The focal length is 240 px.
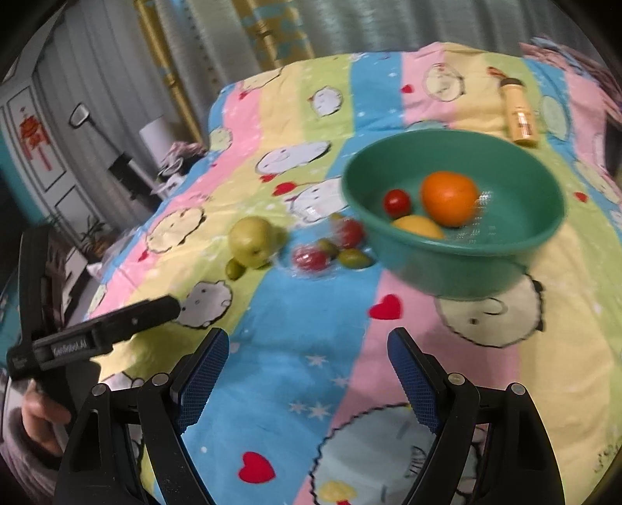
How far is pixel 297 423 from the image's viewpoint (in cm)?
13.7

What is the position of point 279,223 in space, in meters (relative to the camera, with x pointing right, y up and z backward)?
(-0.038, 0.055, -0.309)

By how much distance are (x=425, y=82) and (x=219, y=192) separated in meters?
0.498

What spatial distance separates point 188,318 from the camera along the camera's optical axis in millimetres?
239

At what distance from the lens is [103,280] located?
37.5 cm

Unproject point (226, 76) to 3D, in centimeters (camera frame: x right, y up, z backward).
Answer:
(-36.6, 84.3, -77.5)

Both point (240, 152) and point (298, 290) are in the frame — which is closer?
point (298, 290)

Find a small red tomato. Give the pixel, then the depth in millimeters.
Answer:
[397,202], 237 millimeters

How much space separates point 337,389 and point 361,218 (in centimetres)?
11.7

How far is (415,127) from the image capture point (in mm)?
426

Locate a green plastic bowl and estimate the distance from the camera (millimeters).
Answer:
(455, 268), 125 millimeters

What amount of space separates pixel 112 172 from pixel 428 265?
60.55 inches

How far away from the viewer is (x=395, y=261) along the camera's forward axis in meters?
0.163

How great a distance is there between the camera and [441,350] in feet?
0.468

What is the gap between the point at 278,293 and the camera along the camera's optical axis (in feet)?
0.756

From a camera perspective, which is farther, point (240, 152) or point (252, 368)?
point (240, 152)

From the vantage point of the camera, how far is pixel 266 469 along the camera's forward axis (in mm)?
117

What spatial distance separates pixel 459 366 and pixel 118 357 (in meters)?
0.368

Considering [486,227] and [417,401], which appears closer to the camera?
[417,401]

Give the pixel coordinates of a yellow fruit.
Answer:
(418,227)
